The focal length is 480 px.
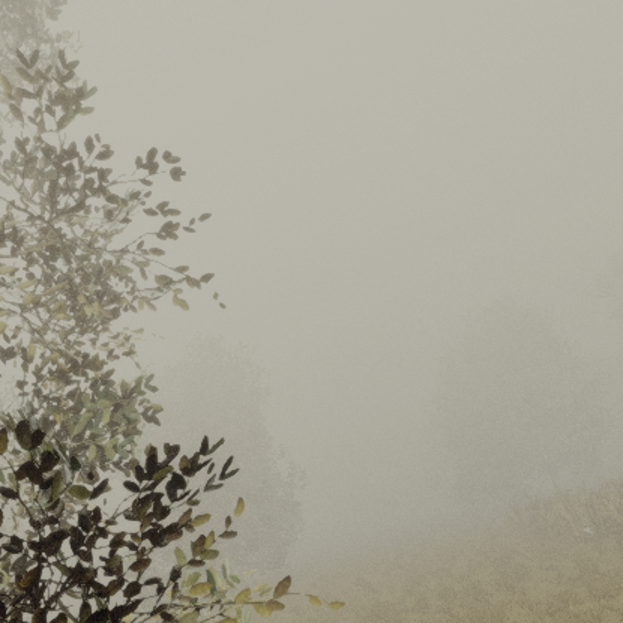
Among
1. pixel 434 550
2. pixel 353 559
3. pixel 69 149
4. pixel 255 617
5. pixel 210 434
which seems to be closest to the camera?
pixel 69 149

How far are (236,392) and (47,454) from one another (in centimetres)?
3445

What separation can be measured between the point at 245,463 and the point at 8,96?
3249 centimetres

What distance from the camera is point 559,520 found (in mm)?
22040

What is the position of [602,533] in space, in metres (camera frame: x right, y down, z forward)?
(10.45, 8.16, 19.03)

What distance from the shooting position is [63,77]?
436 centimetres

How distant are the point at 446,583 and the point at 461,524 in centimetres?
2672

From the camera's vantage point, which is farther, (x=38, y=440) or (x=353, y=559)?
(x=353, y=559)

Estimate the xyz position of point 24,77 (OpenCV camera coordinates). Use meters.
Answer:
(-2.67, -2.17, 4.16)

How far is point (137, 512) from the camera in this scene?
3.27 metres

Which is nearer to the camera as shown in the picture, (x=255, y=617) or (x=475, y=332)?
(x=255, y=617)

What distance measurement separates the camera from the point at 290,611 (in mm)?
19410

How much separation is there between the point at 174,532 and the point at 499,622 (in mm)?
10583

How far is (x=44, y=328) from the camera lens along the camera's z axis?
5051 millimetres

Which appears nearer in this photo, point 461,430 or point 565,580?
point 565,580

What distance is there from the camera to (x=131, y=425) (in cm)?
560

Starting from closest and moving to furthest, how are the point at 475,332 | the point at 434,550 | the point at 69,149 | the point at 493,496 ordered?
1. the point at 69,149
2. the point at 434,550
3. the point at 493,496
4. the point at 475,332
